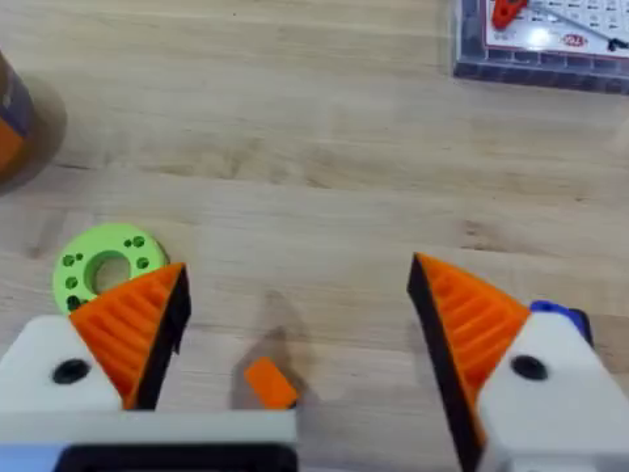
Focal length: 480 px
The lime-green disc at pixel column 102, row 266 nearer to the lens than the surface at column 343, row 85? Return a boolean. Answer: true
